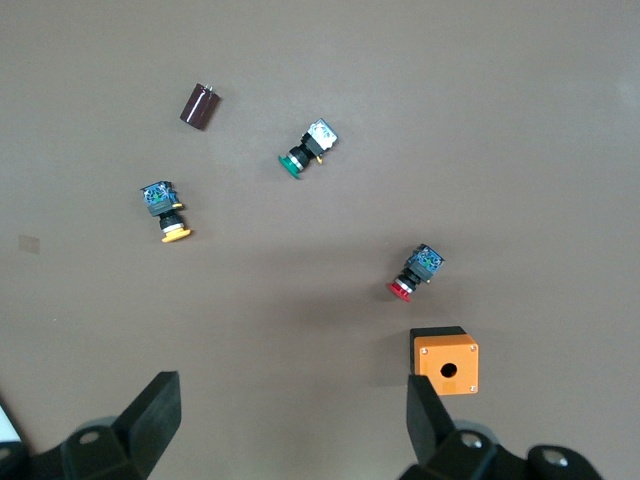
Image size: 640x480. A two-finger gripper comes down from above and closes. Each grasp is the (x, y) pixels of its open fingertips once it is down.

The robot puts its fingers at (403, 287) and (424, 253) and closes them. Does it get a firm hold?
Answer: No

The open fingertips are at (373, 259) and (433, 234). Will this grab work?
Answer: No

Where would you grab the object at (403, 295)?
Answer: [[394, 296], [439, 250]]

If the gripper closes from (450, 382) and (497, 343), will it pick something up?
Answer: No

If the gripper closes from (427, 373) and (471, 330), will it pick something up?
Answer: Yes

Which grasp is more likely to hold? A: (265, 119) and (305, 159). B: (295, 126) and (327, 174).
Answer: B

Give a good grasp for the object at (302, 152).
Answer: [[295, 134], [326, 169]]

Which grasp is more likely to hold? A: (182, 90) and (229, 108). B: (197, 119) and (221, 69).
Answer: A

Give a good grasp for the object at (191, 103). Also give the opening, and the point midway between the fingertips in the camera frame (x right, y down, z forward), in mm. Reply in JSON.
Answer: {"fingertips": [[185, 98], [218, 118]], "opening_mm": 50, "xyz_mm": [-159, -176, 509]}

